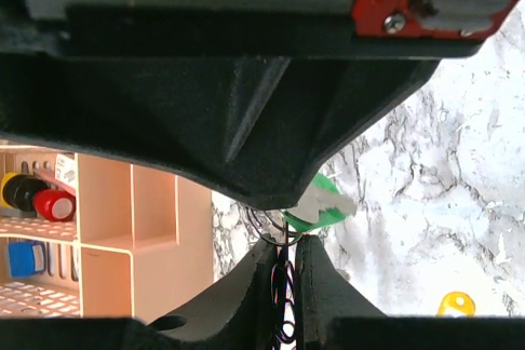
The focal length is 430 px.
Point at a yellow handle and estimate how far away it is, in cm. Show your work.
Pixel: (458, 305)
Endpoints: (441, 304), (474, 304)
Span in the image = 474 - 441 = 33 px
Actual span ≈ 2.1 cm
Distance from the camera = focal length * actual span / span in the image = 430 * 2.1 / 33 = 27.4 cm
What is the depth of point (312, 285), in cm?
9.5
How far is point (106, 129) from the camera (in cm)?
7.3
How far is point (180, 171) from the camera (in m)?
0.091
